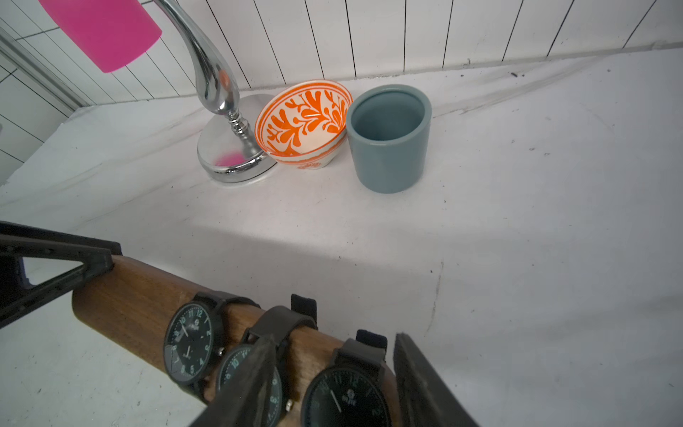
1. If the gripper fingers can only open to 0.04 meters, is the grey cup narrow enough to fit between them? (yes/no)
no
2. Relative to the wooden stand at pixel x=126, y=304, which way is the chunky black watch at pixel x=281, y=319 in the photo: right or left?
right
3. In the image, to move the grey cup to the chunky black watch, is the direction down or up?
down
4. Using the wrist camera's axes, express the position of the wooden stand at pixel x=126, y=304 relative to the grey cup at pixel x=390, y=113 as left/right, up/down and forward/back distances. I need it in metres.
left 0.204 meters; down 0.155 meters; back 0.073 meters
5. Is the orange bowl at pixel x=300, y=129 found to the left or right of the wooden stand at pixel x=126, y=304 in this wrist-cam image?
right
6. Which way, up or down in the image, would the orange bowl at pixel x=300, y=129 have to slide to end up at the wooden stand at pixel x=126, y=304?
down
7. camera-relative depth of the chunky black watch versus the grey cup: farther or closer?
closer
